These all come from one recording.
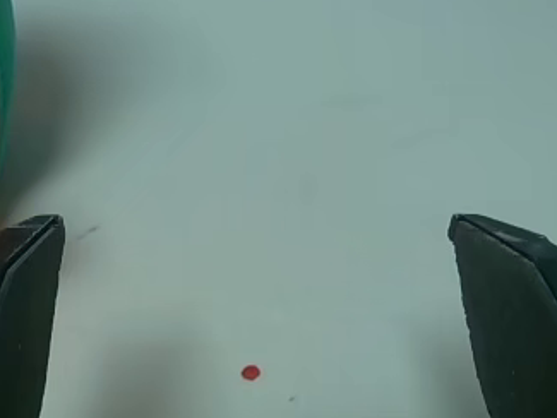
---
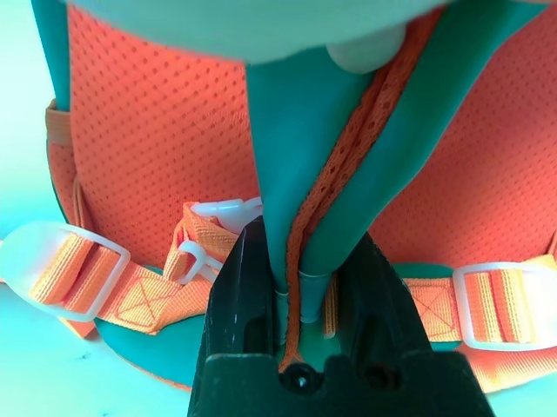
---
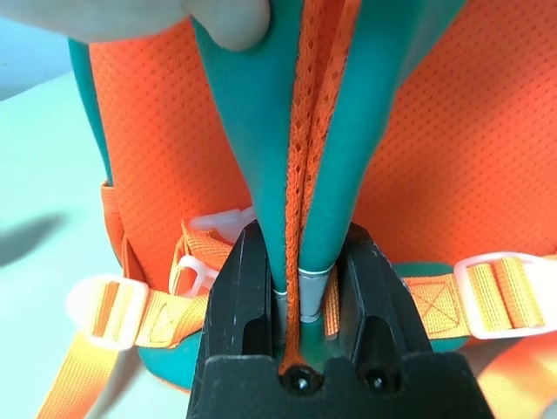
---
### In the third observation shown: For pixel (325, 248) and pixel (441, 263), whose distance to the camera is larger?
pixel (441, 263)

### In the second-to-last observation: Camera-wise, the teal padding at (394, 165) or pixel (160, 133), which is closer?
the teal padding at (394, 165)

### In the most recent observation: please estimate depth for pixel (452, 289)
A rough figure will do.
132 mm

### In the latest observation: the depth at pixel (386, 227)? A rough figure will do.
126 mm

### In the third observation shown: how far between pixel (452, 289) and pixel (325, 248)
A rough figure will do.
73 mm

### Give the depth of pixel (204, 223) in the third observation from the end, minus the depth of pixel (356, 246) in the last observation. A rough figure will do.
100 mm

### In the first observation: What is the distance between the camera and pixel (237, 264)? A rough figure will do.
188 mm

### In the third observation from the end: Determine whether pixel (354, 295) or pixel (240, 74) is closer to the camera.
pixel (354, 295)

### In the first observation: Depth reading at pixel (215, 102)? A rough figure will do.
249 mm

